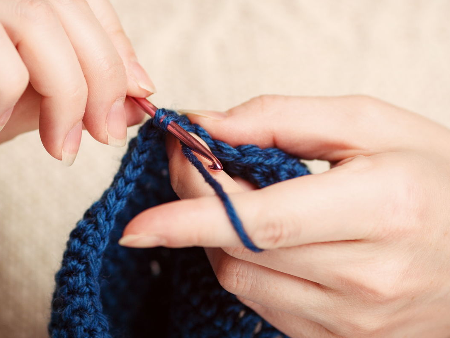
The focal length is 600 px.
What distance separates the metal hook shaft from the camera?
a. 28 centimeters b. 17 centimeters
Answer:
b.
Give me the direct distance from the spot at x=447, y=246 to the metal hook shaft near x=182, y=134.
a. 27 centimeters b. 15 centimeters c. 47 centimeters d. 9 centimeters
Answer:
d.
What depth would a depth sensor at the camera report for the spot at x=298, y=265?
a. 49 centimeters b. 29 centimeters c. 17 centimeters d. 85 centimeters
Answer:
c.
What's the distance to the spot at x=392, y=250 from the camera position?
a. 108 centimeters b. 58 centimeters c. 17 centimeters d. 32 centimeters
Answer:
c.
